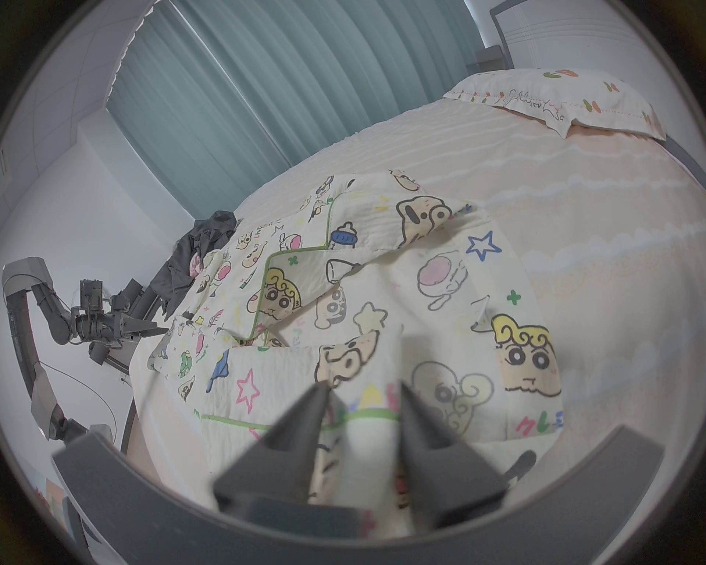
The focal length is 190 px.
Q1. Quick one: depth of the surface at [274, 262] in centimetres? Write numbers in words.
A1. fourteen centimetres

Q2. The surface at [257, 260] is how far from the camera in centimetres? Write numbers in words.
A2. thirty centimetres

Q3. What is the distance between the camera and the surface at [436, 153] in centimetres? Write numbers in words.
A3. twenty-five centimetres

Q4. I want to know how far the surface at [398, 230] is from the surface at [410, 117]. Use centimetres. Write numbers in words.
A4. seventy-eight centimetres

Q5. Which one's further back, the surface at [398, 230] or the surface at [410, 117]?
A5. the surface at [410, 117]

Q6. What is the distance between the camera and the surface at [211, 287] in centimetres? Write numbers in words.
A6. thirty-two centimetres

